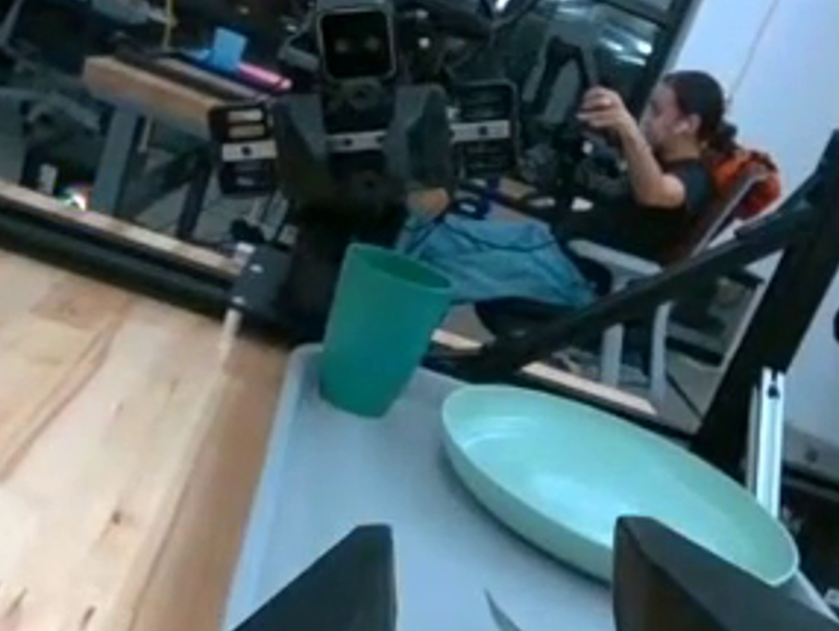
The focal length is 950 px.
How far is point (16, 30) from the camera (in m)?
4.187
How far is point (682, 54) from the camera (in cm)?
468.2
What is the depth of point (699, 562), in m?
0.091
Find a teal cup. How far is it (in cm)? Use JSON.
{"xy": [394, 294], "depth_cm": 61.8}
